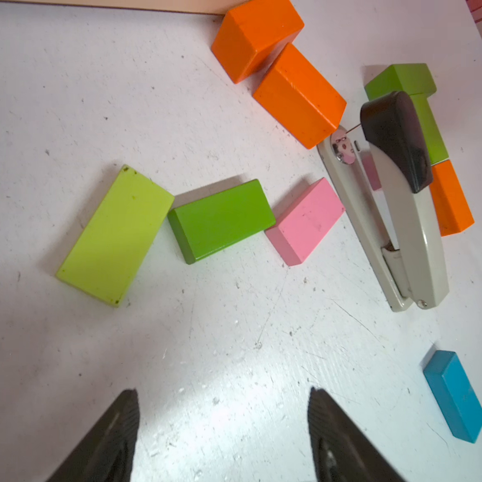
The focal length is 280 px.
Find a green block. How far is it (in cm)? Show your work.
Pixel: (101, 264)
Edge pixels: (85, 292), (153, 183)
Apparent size = √((153 − 85)² + (292 − 183)²) = 128 px
Actual size ≈ 5.8 cm
Depth = focal length × actual size ÷ apparent size = 280 × 5.8 ÷ 128 = 12.7 cm
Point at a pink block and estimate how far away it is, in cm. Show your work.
Pixel: (310, 216)
Edge pixels: (290, 205), (322, 238)
Apparent size = √((322 − 290)² + (238 − 205)²) = 46 px
Actual size ≈ 3.0 cm
Depth = focal length × actual size ÷ apparent size = 280 × 3.0 ÷ 46 = 18.3 cm
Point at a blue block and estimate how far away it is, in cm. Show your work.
Pixel: (444, 372)
Edge pixels: (438, 404), (472, 388)
Apparent size = √((472 − 438)² + (404 − 388)²) = 38 px
Actual size ≈ 3.1 cm
Depth = focal length × actual size ÷ apparent size = 280 × 3.1 ÷ 38 = 22.8 cm
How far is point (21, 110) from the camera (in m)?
0.137
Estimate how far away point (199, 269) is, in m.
0.162
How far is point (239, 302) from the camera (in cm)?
16.9
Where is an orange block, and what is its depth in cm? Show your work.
Pixel: (296, 95)
Edge pixels: (270, 68), (333, 131)
Apparent size = √((333 − 270)² + (131 − 68)²) = 89 px
Actual size ≈ 5.9 cm
Depth = focal length × actual size ÷ apparent size = 280 × 5.9 ÷ 89 = 18.6 cm
